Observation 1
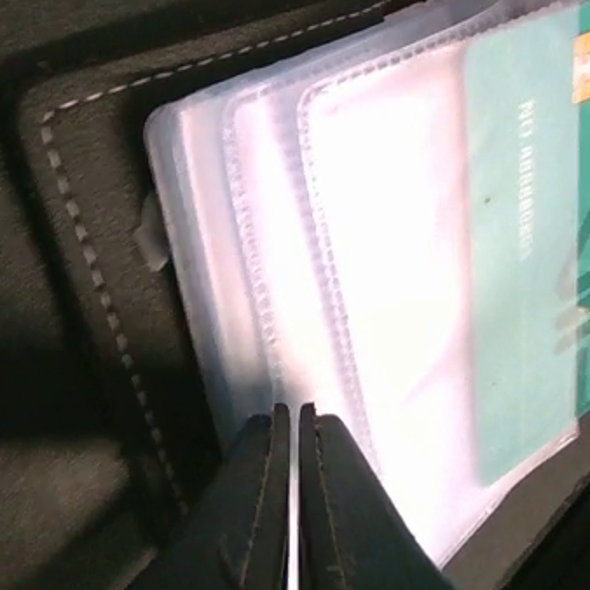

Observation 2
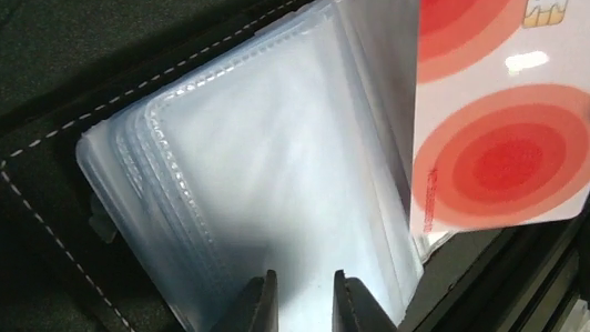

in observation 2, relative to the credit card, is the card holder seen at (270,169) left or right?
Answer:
left
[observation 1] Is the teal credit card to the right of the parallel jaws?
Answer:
Yes
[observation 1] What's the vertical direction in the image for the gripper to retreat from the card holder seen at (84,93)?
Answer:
down
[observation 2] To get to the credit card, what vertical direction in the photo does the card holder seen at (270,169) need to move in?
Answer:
up
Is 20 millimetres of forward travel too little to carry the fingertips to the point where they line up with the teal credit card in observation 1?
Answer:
Yes
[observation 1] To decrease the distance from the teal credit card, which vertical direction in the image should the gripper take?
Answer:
up
